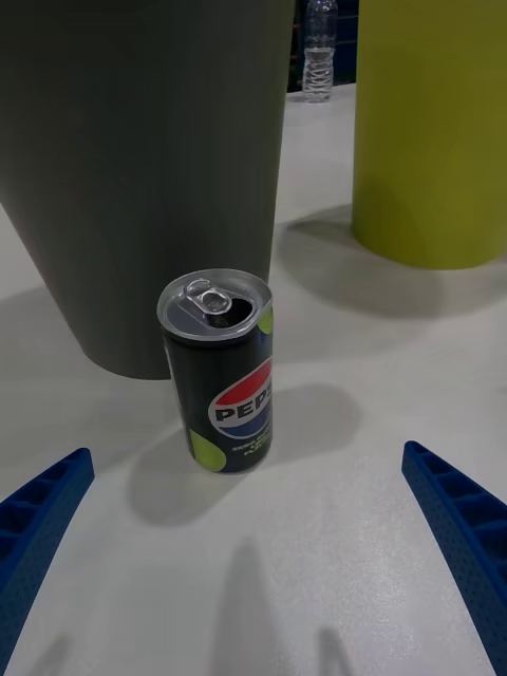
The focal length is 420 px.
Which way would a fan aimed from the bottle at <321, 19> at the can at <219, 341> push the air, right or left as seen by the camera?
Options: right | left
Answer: left
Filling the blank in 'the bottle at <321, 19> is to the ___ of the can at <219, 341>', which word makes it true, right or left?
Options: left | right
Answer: right
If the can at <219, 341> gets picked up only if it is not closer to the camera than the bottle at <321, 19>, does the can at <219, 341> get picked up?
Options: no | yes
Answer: no
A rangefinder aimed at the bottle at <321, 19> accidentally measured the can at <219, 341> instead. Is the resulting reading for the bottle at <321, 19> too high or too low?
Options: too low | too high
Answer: too low
